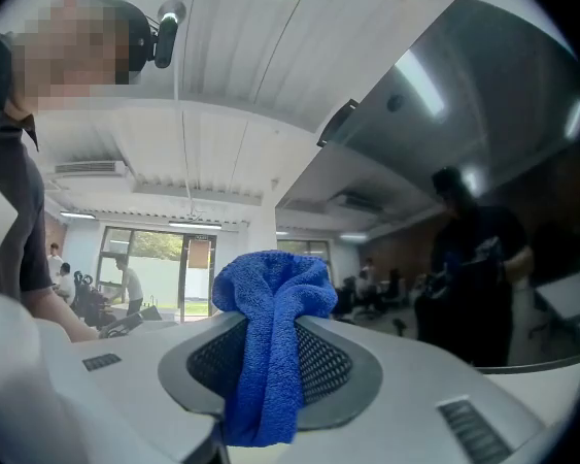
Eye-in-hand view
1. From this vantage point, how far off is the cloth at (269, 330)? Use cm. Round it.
About 9 cm from the camera.
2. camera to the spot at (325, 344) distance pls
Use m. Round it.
0.07 m or so.
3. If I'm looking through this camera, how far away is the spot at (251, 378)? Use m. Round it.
Somewhere near 0.08 m.
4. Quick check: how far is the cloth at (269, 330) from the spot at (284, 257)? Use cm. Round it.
Roughly 5 cm in a straight line.
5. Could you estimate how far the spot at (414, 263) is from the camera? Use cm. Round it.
Roughly 27 cm.
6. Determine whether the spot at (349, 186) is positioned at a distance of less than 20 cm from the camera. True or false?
false
